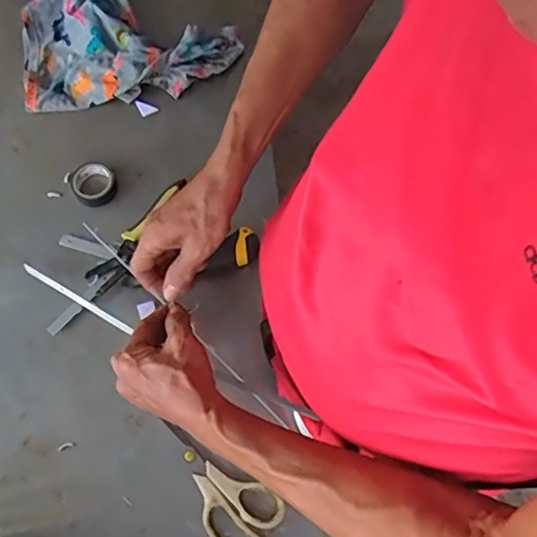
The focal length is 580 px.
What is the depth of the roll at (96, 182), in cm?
71.4
